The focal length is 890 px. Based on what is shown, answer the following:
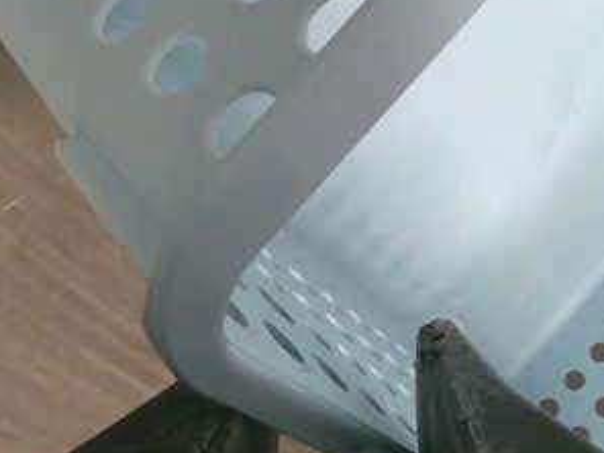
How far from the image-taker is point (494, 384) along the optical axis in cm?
10.6

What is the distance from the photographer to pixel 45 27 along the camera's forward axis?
0.136 m

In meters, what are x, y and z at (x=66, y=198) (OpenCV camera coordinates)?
(-0.049, -0.006, 0.189)

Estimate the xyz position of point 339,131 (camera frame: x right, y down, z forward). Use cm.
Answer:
(0.4, -1.0, 9.6)

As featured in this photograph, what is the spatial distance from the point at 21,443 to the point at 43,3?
0.413 ft

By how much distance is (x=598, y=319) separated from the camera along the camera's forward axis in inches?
12.20

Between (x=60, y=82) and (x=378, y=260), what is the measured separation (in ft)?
0.422

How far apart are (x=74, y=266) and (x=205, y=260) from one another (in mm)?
115

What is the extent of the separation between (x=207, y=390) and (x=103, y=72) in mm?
50

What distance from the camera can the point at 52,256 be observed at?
196 millimetres

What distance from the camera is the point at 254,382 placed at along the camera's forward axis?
0.104m

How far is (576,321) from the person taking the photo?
31.4cm

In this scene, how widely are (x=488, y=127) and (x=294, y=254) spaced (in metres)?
0.065

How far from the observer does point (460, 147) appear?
235 mm

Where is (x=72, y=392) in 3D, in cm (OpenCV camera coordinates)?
(-5.6, 4.1, 22.3)

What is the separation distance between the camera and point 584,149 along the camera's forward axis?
0.273 meters

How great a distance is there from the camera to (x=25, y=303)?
199mm
